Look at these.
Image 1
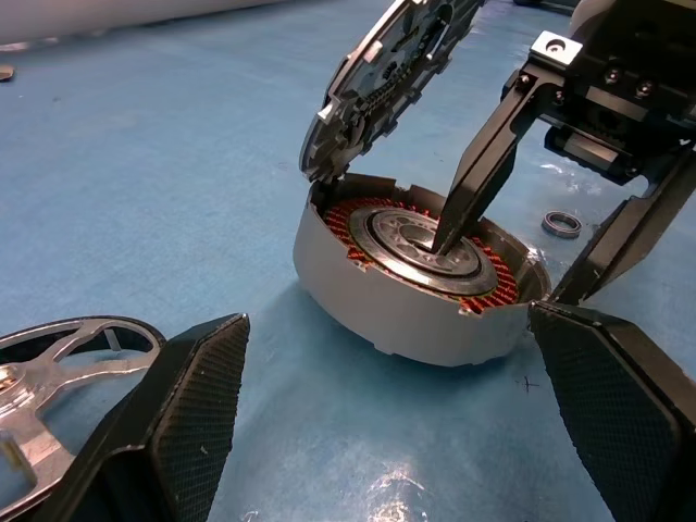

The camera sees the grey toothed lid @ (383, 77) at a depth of 13.5 cm.
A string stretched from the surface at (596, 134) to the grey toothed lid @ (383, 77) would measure 8.4 cm.
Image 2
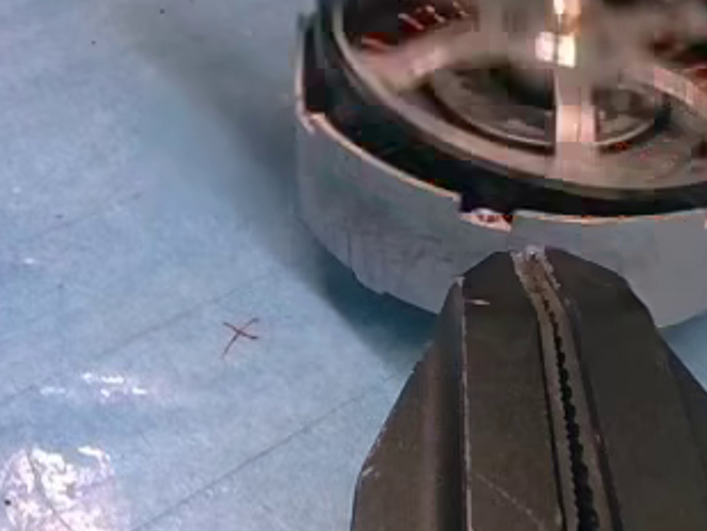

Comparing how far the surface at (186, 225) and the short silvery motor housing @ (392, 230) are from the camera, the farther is the surface at (186, 225).
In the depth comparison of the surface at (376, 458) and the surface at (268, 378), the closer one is the surface at (376, 458).
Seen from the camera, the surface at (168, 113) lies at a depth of 21.1 cm.
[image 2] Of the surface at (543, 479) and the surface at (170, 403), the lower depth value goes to the surface at (543, 479).
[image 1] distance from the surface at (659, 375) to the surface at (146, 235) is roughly 19.7 cm
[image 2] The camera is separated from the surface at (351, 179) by 14.5 cm.
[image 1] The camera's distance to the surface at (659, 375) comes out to 6.6 cm.
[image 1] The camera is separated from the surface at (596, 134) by 15.6 cm.
